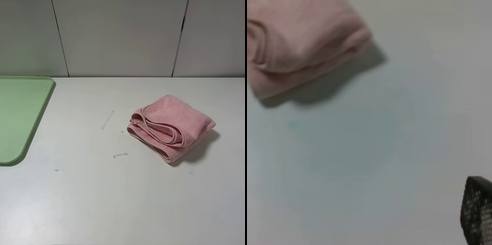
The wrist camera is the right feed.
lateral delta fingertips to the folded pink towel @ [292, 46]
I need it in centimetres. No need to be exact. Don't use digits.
left five centimetres
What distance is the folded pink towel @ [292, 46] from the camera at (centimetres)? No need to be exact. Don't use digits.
thirty-nine centimetres
